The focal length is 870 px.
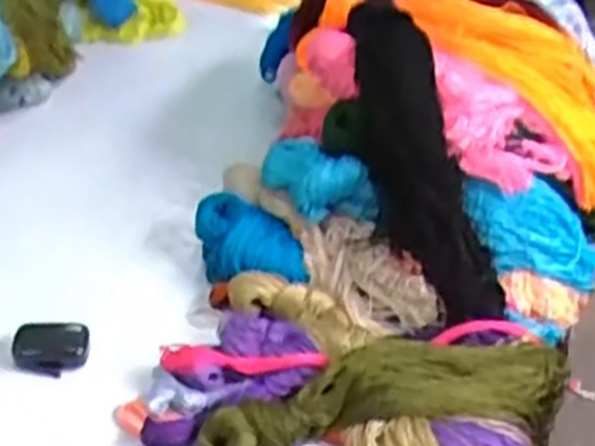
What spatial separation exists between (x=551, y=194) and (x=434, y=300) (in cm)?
20.6

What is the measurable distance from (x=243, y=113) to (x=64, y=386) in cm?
54.6

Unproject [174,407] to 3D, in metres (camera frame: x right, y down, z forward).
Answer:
(-0.124, 0.186, 0.872)

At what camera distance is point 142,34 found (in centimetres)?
158.8

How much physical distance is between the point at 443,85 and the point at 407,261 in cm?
21.8

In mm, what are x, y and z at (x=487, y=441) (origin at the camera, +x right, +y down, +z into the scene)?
(182, 209, 831)

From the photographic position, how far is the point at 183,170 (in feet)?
4.160

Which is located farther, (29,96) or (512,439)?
(29,96)

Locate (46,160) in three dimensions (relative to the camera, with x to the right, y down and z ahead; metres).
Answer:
(-0.349, -0.086, 1.205)

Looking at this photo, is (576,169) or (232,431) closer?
(232,431)

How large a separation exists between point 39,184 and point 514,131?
0.611 meters

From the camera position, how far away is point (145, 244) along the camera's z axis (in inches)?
41.85

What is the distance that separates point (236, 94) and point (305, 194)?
448 mm

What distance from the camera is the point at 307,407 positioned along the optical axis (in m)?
0.830

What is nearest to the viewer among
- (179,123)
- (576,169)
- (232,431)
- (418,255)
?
(232,431)

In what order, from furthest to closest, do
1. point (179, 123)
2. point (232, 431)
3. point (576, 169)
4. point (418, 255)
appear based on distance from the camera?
point (179, 123) > point (576, 169) > point (418, 255) > point (232, 431)

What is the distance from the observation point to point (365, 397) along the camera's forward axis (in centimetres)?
84.3

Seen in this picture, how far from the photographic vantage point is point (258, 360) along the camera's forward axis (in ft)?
2.914

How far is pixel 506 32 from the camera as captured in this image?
1113 millimetres

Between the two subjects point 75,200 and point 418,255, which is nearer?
point 418,255

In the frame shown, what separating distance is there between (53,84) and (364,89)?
63.5cm

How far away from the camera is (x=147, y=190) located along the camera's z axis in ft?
3.818

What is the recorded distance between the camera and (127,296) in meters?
1.027
